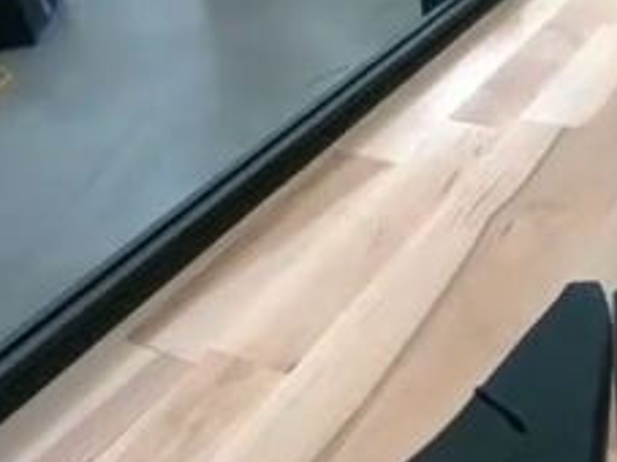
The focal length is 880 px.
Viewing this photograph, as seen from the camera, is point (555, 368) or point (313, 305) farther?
point (313, 305)

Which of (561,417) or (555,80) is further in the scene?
(555,80)

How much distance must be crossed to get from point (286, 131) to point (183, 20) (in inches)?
111.92

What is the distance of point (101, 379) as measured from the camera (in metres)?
0.409

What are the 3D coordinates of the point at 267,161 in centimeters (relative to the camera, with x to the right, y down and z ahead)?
(-2.0, -3.9, 51.1)

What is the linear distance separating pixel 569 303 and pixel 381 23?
2937 mm

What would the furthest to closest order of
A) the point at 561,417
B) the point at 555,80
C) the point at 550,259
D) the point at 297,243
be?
1. the point at 555,80
2. the point at 297,243
3. the point at 550,259
4. the point at 561,417

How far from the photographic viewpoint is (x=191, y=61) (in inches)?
116.18

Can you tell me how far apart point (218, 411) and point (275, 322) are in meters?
0.054

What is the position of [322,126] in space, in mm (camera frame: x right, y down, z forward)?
(10, -63, 543)

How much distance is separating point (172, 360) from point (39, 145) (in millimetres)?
2358

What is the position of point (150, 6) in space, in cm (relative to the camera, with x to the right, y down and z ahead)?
(-55.9, -82.9, 341.5)

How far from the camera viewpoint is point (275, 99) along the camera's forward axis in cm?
260.4

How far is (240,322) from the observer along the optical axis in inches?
16.56

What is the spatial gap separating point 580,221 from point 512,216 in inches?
1.40

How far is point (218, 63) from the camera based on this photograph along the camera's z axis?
289.3 cm

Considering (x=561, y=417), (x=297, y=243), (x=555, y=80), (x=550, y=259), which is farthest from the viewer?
(x=555, y=80)

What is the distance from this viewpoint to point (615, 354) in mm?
90

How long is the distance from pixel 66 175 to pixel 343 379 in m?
2.198

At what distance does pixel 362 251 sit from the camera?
1.456ft

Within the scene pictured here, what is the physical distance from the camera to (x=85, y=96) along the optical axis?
2.858m

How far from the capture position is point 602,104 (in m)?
0.518
